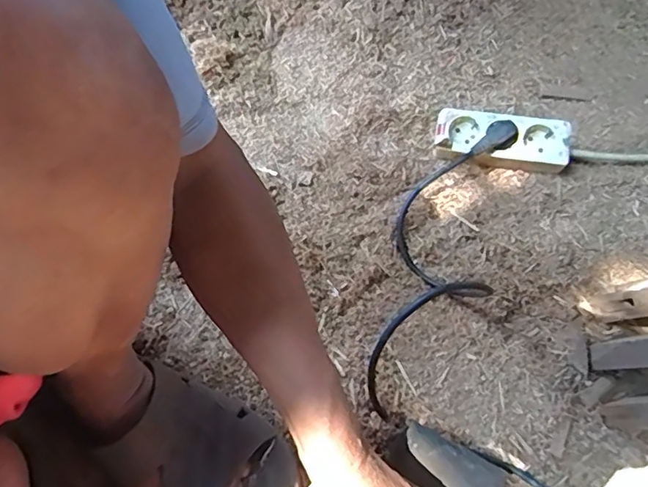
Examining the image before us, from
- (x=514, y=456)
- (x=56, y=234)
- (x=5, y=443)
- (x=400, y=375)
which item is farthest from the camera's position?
(x=400, y=375)

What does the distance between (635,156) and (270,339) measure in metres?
0.580

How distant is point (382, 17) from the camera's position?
725mm

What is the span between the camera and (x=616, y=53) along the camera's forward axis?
0.851 m

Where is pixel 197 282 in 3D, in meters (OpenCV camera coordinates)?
(-0.088, 0.027, 0.379)

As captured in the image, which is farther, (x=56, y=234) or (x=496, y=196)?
(x=496, y=196)

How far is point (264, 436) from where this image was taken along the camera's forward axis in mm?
493

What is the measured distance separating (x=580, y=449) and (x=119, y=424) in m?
0.419

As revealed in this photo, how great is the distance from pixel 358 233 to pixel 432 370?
177 millimetres

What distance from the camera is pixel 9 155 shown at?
0.151 meters

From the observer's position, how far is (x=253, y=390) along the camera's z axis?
55.0 centimetres

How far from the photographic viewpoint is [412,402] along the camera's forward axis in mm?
540

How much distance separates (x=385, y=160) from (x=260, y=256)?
0.362 m

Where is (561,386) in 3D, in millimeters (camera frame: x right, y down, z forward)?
(233, 141, 534)

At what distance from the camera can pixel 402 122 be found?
2.303ft

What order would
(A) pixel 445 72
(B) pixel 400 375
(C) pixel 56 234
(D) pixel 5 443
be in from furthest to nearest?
1. (A) pixel 445 72
2. (B) pixel 400 375
3. (D) pixel 5 443
4. (C) pixel 56 234

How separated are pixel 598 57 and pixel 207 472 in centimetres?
80.0

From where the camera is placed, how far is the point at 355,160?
0.683m

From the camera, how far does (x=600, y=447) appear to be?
514 millimetres

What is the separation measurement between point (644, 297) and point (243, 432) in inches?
15.77

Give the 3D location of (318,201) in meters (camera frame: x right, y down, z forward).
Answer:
(-0.007, -0.051, 0.658)

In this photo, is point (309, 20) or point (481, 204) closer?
point (481, 204)
